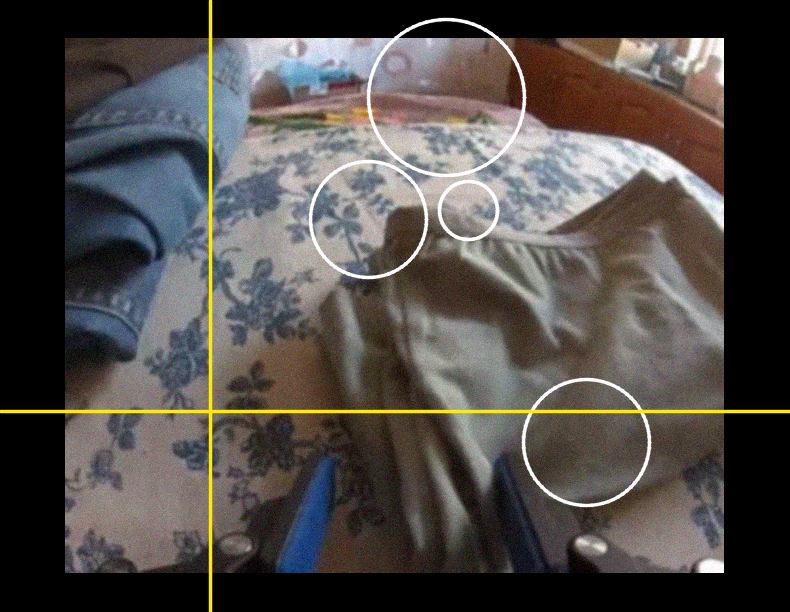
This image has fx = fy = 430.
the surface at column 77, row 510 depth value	10.2 cm
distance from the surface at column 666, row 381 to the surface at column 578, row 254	6.4 cm
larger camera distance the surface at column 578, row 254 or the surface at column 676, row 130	the surface at column 676, row 130
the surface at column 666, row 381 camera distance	13.1 cm
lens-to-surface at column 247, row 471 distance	12.2 cm
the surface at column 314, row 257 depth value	20.7 cm
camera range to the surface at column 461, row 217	16.1 cm
